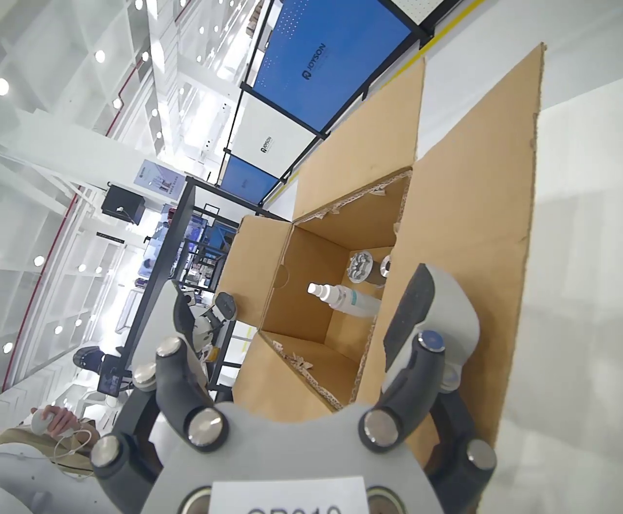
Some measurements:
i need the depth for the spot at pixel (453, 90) about 1.31m
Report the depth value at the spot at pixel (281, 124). about 3.02m
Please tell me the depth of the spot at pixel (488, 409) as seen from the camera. about 0.10m
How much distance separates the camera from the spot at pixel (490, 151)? about 0.14m
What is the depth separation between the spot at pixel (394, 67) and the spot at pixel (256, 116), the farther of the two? about 1.01m
